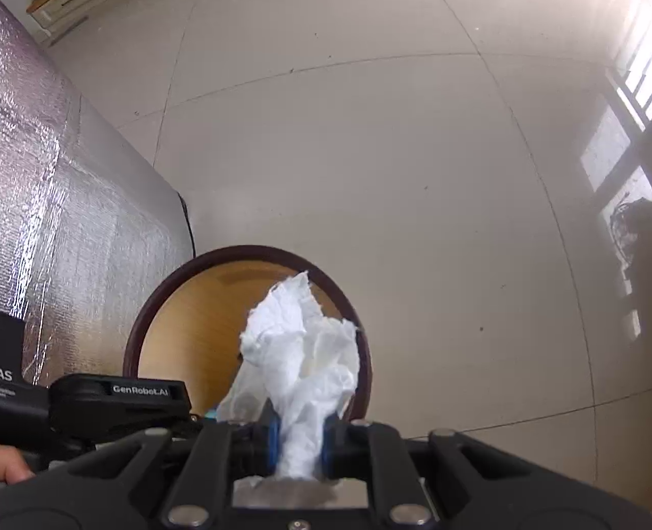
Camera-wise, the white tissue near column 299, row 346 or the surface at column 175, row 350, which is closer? the white tissue near column 299, row 346
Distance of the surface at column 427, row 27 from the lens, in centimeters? 82.9 cm
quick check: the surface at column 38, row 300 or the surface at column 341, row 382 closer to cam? the surface at column 341, row 382
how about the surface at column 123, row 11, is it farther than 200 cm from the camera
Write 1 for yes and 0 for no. 0
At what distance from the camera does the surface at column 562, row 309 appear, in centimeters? 54.3 cm
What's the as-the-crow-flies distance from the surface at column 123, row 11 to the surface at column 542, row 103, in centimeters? 165.9 cm
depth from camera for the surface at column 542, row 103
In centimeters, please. 69.5 cm
